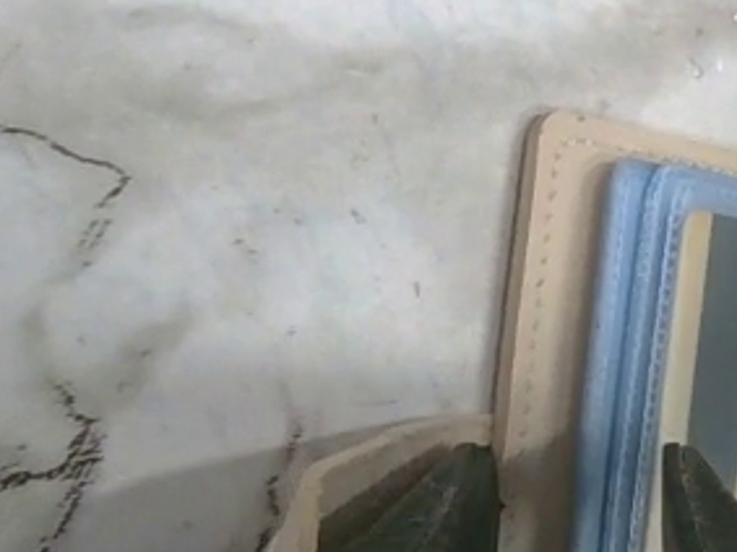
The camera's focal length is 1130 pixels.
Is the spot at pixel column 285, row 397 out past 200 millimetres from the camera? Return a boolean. false
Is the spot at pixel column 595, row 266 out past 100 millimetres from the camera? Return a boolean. true
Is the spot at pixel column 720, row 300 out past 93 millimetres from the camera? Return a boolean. true
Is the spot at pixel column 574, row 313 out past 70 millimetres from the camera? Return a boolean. true
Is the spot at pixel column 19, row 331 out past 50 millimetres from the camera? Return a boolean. true
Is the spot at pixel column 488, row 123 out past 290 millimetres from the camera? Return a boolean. false
